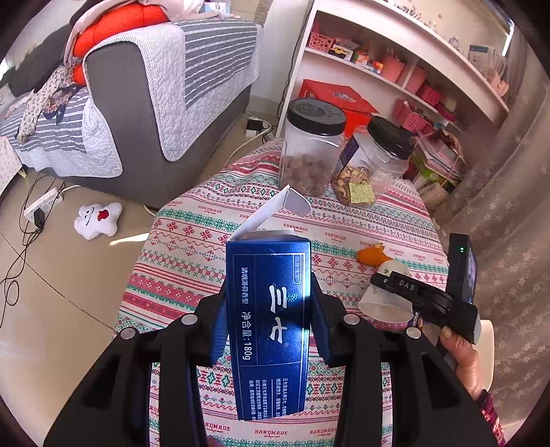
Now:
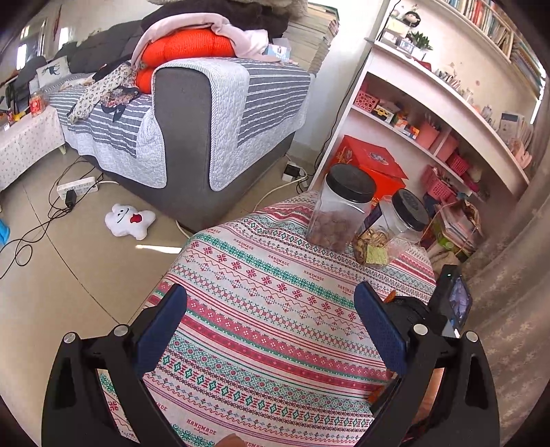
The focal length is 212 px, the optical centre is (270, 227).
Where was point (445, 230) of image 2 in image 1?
[427, 161]
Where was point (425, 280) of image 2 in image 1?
[418, 214]
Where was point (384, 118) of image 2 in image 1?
[343, 56]
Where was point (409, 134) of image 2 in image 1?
[372, 69]
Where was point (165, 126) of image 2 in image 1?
[107, 110]
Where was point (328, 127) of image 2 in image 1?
[285, 74]
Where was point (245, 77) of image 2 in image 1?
[179, 34]
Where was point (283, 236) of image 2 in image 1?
[253, 191]
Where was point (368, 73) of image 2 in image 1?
[318, 11]
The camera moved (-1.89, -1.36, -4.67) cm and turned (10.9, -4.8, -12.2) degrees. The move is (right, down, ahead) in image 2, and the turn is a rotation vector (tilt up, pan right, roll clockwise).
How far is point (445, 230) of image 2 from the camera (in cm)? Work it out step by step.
In image 1: (427, 161)
Lens distortion: too large to triangulate
Depth by eye ≈ 73.8 cm
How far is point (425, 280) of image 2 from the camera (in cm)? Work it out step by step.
In image 1: (418, 214)
Lens distortion: too large to triangulate
Depth by eye ≈ 45.3 cm
